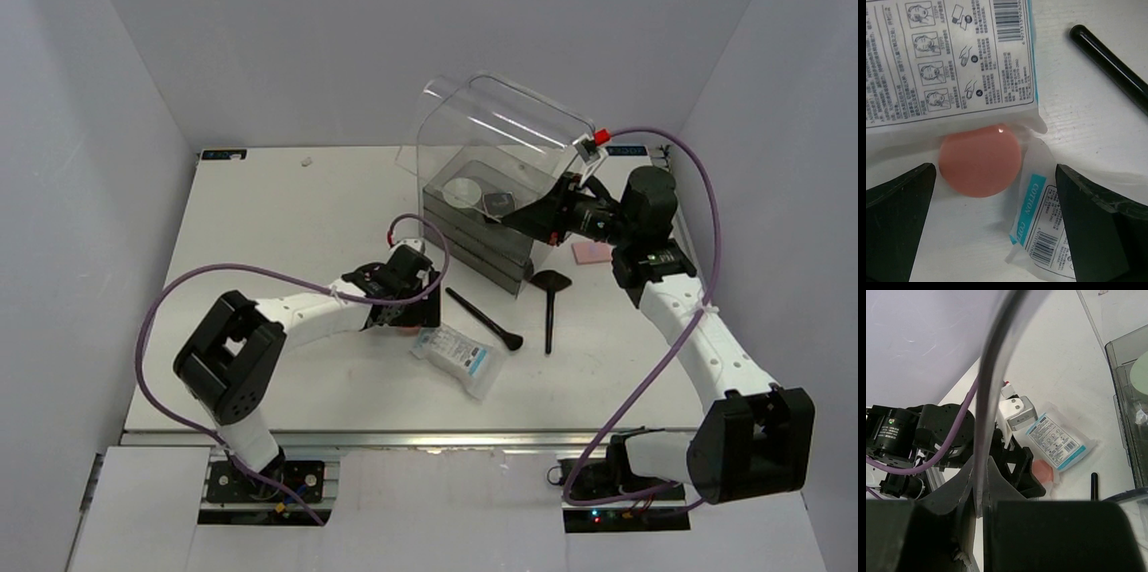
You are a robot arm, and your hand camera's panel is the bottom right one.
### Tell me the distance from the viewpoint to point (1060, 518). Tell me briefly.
1.3 in or so.

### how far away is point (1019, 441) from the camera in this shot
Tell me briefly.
I'd say 21.0 in.

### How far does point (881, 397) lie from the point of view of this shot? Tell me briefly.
I'd say 30.1 in.

